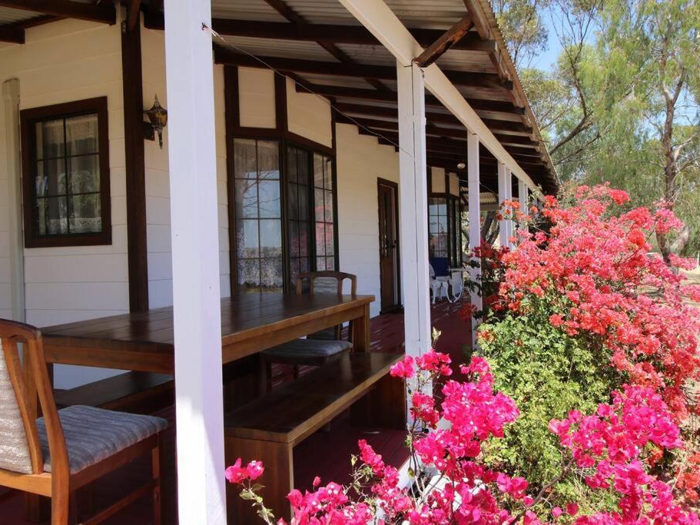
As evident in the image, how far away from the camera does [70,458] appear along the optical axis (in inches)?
65.1

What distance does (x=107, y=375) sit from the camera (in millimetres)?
3951

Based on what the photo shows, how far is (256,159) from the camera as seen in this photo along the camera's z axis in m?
4.86

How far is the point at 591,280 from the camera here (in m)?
3.17

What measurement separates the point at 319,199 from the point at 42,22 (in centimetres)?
292

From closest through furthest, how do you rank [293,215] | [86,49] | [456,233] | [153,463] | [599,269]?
[153,463] → [599,269] → [86,49] → [293,215] → [456,233]

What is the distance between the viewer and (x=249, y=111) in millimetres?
4806

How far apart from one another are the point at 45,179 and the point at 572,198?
6.10 metres

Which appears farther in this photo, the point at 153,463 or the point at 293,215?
the point at 293,215

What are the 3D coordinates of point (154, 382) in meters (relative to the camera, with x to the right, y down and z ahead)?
(-1.01, 0.62, 2.77)

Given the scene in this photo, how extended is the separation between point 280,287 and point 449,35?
2.84 m

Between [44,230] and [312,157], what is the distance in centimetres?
264

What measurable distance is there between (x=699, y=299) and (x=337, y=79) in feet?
11.2

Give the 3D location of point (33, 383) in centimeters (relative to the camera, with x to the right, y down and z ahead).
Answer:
(-118, 45, 199)

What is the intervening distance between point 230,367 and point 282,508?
4.69ft

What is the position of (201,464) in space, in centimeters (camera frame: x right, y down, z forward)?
(-40, 54, 143)

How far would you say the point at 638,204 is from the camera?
40.9 ft

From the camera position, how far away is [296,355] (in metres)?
3.35

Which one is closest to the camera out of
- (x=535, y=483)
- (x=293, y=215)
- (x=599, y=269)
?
(x=535, y=483)

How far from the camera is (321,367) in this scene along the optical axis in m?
3.03

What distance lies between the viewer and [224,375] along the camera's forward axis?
320cm

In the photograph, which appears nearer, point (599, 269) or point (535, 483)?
point (535, 483)
